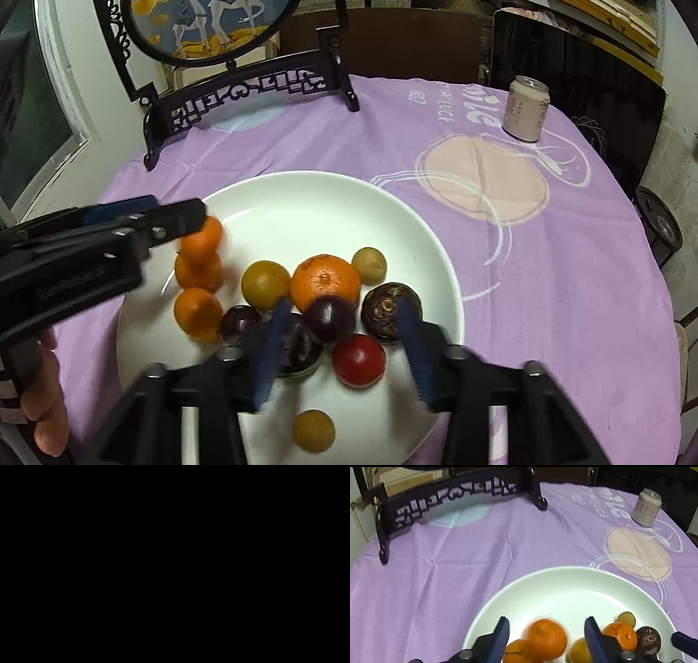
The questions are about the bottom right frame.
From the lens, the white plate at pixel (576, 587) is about 23.7 cm away.
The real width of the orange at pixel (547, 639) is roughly 3.5 cm.
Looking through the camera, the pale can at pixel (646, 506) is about 38.0 cm away.
